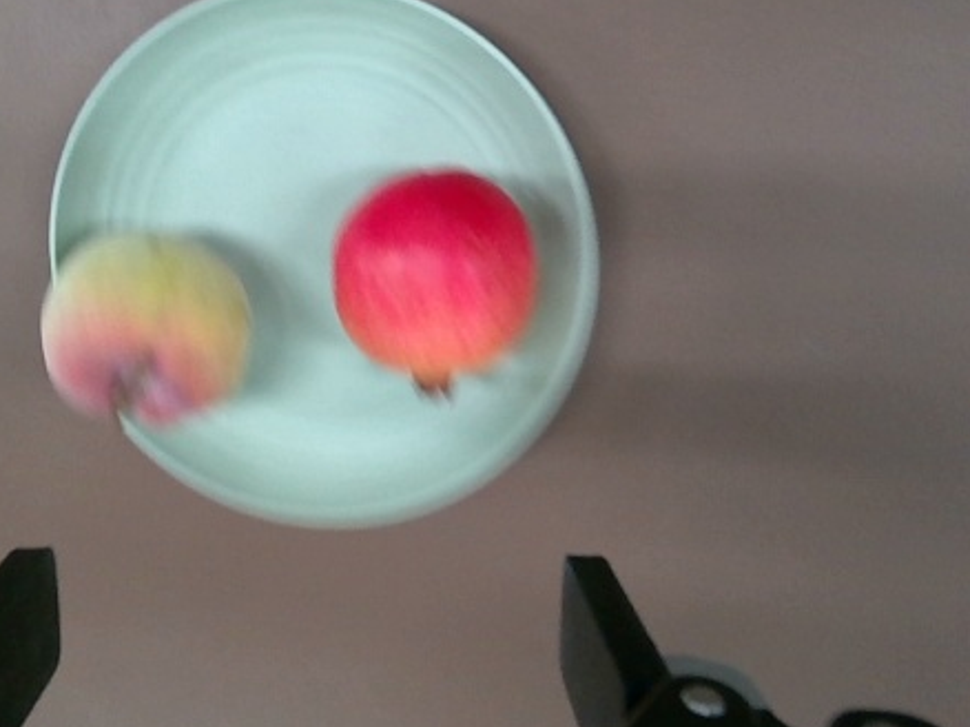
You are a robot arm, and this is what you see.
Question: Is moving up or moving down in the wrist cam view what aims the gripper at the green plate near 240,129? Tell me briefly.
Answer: That's a move up.

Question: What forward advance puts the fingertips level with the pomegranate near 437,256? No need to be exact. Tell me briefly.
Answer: 138 mm ahead.

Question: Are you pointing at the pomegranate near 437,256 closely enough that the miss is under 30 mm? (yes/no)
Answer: no

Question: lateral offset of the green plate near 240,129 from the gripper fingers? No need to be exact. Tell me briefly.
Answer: Close to 45 mm to the left.

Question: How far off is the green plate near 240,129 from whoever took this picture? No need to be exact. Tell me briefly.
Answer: About 368 mm from the camera.

